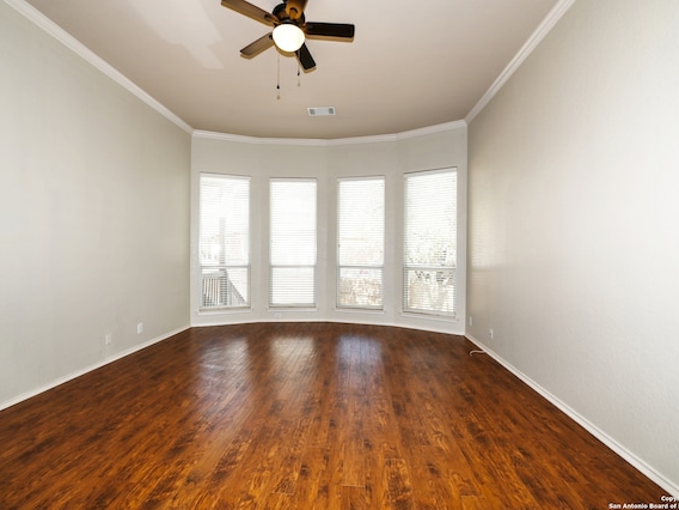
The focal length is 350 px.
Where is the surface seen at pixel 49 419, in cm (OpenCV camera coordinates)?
(-215, 122, 256)

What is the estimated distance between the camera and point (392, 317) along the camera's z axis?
6.05 metres

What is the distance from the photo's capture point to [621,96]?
7.35 ft

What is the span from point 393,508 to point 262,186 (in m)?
5.35

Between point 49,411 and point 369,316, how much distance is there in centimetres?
445

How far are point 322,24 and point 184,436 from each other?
3086mm

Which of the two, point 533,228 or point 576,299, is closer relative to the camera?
point 576,299

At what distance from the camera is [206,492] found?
1816 mm

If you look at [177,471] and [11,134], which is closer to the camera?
[177,471]

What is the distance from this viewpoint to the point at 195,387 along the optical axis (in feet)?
10.6

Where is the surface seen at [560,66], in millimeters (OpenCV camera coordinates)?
(1773, -1517, 2904)

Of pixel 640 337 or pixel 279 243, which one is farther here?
pixel 279 243

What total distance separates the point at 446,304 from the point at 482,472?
144 inches

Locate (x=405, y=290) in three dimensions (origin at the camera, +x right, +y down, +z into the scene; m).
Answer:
(1.10, 0.59, 5.94)

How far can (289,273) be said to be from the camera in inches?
248

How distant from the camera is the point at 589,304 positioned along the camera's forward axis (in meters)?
2.52

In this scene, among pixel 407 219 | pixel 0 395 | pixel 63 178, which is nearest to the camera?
pixel 0 395

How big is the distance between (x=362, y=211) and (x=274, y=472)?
4.70 meters

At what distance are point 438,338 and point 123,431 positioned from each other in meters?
4.06

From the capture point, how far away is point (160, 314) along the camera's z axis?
4.90m

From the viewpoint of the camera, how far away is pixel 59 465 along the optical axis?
2011mm

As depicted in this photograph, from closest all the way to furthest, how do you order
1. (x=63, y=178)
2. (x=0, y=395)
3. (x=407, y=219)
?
(x=0, y=395)
(x=63, y=178)
(x=407, y=219)

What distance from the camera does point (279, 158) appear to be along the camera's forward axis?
6.25 metres
